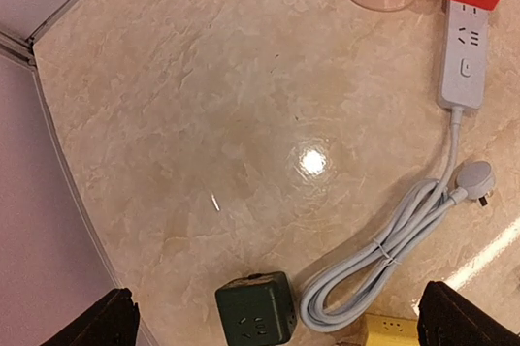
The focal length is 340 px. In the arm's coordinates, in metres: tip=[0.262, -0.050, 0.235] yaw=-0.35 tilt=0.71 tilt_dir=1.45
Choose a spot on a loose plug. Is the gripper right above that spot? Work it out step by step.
Loose plug: pixel (474, 181)
Going straight down, the gripper lands at: (323, 246)
Offset right in the picture ~ 0.142 m
Offset up in the picture ~ 0.050 m
Picture right, in the arm's axes = (cos(yaw), sin(yaw)) = (cos(-0.35), sin(-0.35)) = (0.939, -0.343)
Picture up, in the arm's axes = (-sin(yaw), cos(yaw)) = (0.343, 0.939)
Move = offset right * picture right + offset up * picture up = 0.142 * (0.939, -0.343) + 0.050 * (0.343, 0.939) = (0.150, -0.002) m
New position = tip + move = (0.262, -0.050) + (0.150, -0.002) = (0.412, -0.052) m
Length of the move = sqrt(0.150**2 + (-0.002)**2) = 0.150 m
Lined up (within 0.02 m)? 0.150 >= 0.02, so no
